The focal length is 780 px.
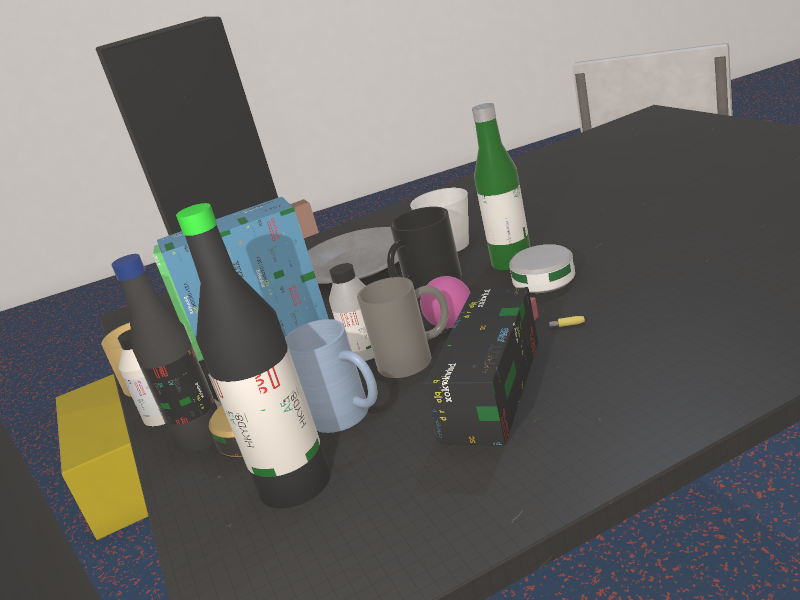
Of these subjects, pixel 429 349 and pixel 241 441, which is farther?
pixel 429 349

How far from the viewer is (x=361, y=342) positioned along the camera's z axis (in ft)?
3.195

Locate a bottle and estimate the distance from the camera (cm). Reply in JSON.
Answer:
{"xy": [166, 359], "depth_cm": 84.1}

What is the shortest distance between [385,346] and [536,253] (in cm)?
27.9

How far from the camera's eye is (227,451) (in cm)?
85.7

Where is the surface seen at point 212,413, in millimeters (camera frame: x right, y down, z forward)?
(-214, 130, 894)

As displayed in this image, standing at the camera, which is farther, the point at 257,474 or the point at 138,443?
the point at 138,443

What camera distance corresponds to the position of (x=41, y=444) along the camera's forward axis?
2.756 m

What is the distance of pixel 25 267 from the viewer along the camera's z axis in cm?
406.0

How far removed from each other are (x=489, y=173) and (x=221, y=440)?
1.637ft

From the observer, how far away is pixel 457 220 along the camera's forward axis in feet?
3.920

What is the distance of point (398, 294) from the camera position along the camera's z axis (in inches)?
37.41

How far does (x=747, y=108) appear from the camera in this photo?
4.203 m

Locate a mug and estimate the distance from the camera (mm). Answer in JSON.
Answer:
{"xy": [331, 375], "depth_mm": 832}

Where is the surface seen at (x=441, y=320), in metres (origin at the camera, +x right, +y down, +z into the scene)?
(0.051, 0.025, 0.952)

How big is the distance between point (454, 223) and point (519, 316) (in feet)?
1.225

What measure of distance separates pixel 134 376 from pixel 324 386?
0.254 m

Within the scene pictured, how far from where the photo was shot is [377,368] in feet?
3.137
